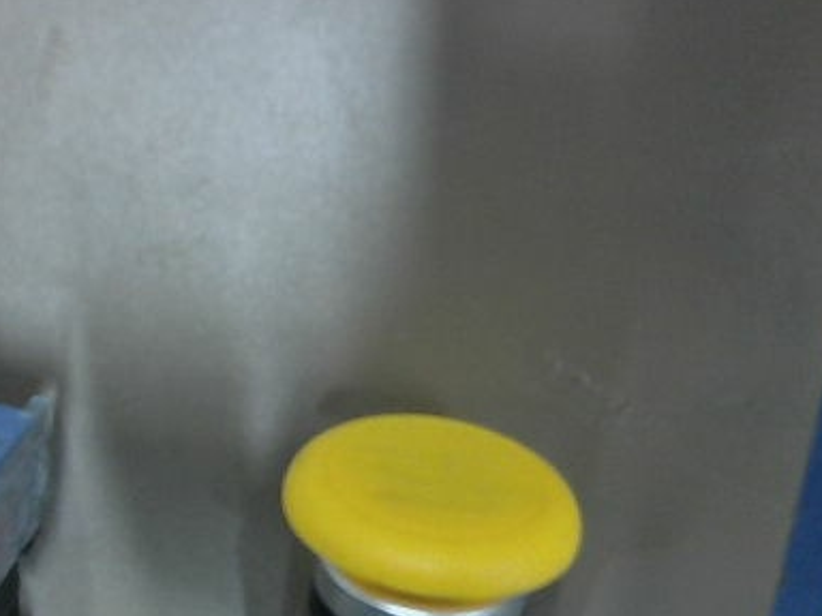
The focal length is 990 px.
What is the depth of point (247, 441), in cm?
15.7
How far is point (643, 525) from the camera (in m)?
0.156
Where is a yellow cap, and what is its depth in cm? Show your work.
Pixel: (431, 507)
Edge pixels: (285, 510), (579, 510)
Span in pixels = 579 − 285 = 294 px
Actual span ≈ 3.8 cm
Depth = focal length × actual span ÷ span in pixels = 990 × 3.8 ÷ 294 = 12.8 cm
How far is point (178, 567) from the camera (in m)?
0.167
